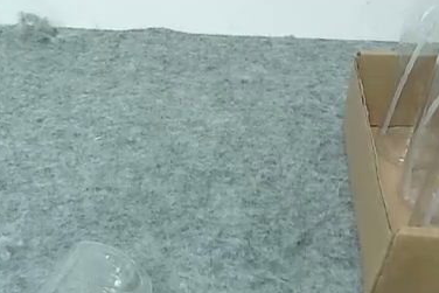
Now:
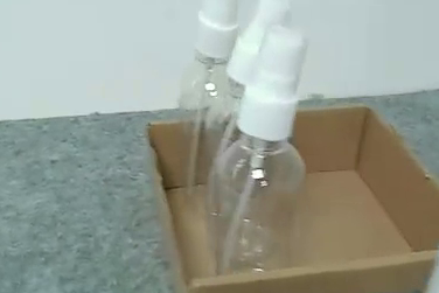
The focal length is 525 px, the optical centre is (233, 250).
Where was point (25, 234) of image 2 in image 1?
[212, 151]
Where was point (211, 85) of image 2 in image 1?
out of view
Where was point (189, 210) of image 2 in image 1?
[379, 152]
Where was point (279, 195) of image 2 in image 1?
out of view
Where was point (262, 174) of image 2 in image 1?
out of view
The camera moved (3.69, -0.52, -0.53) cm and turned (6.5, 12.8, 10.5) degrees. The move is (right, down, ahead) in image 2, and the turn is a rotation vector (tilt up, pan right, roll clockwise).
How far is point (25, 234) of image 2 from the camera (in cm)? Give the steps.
In image 1: (212, 151)
Lens distortion: small
Corrected for the turn = (212, 151) rotated by (-6.5, -12.8, -10.5) degrees = (80, 226)
Parallax in x = 80 − 25 = 55 px
Pixels from centre = 80 − 233 = -153 px
Depth = (focal length × move right − pixels from centre × move ahead) / parallax = (525 × 3.69 − (-153) × (-0.53)) / 55 = (1937.25 − 81.09) / 55 = 1856.16 / 55 = 33.7 cm
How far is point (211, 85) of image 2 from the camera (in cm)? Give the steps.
In image 1: out of view, so can't triangulate
Depth ≈ 29.5 cm
